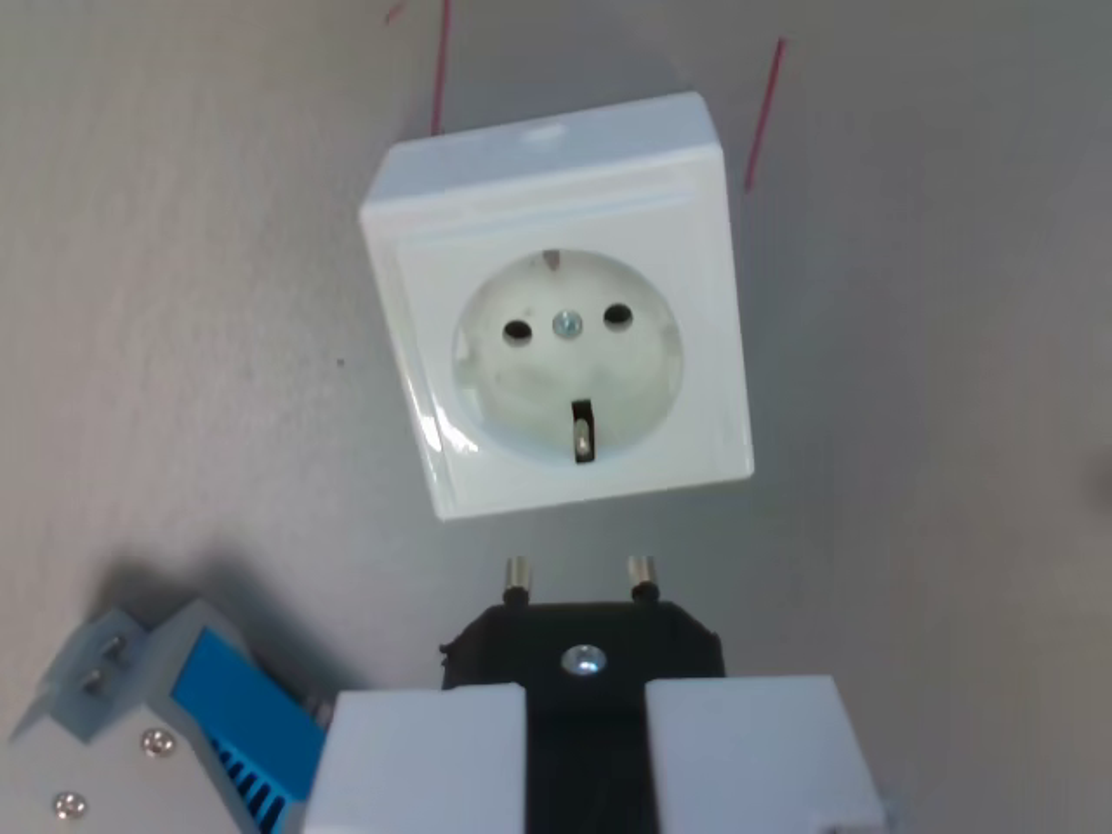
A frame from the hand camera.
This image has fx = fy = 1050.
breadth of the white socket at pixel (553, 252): 5.9 centimeters
